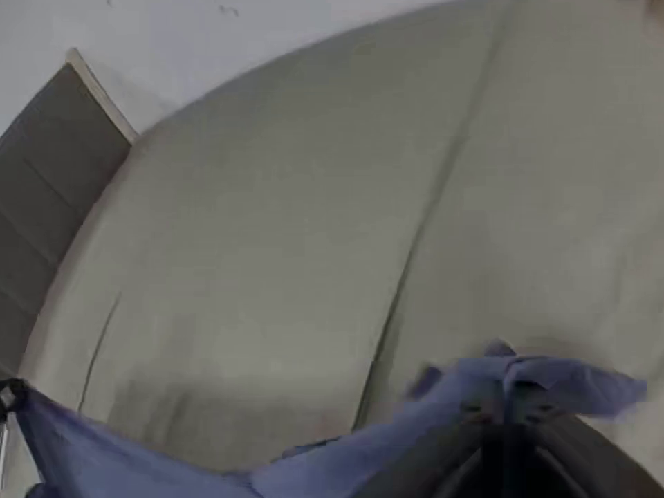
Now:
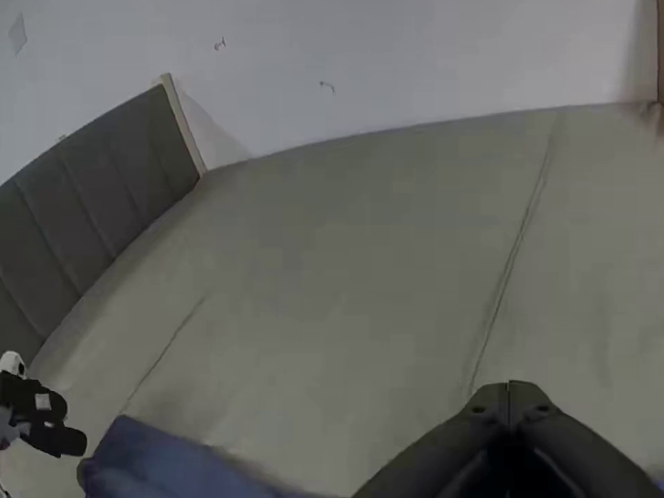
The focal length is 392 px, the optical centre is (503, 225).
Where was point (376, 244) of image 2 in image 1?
[254, 229]
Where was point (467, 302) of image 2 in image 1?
[341, 334]
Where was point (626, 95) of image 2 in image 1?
out of view
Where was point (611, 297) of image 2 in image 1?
[553, 328]
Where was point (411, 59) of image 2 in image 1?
out of view
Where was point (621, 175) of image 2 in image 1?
[591, 80]
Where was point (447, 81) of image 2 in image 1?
out of view
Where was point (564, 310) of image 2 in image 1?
[475, 355]
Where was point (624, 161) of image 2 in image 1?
[598, 57]
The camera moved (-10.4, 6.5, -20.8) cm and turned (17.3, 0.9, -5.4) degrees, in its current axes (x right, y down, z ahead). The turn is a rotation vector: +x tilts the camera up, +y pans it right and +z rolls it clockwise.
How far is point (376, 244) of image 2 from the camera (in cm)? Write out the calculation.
Same point in image 1: (254, 229)
Lens distortion: too large to triangulate
Depth ~ 58.7 cm
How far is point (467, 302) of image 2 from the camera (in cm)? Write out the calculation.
Same point in image 1: (341, 334)
Lens distortion: too large to triangulate
Depth ~ 45.9 cm
